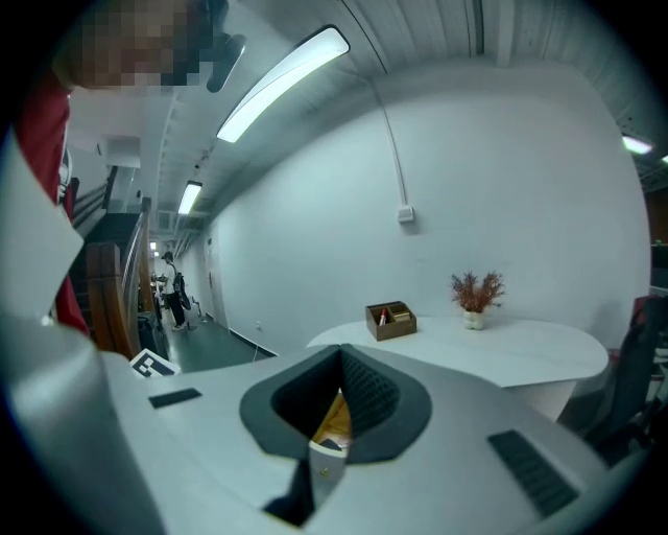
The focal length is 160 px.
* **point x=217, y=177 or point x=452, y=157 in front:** Point x=452, y=157
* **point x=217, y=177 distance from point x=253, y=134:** 1.2 m
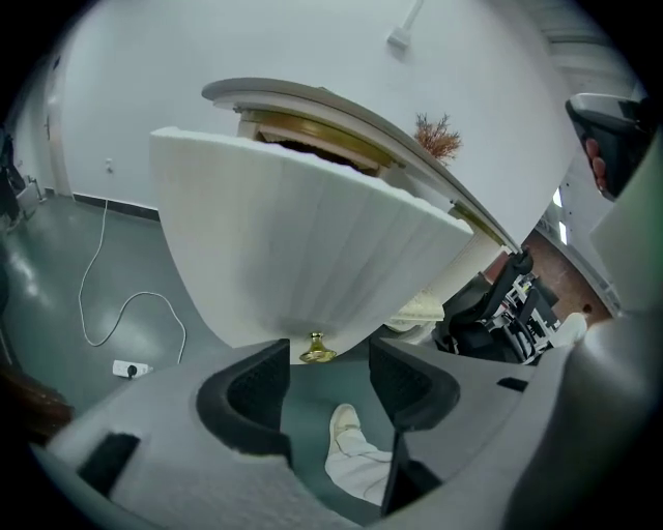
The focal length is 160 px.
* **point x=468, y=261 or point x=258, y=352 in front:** Point x=258, y=352
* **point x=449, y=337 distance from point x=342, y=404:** 1.3 m
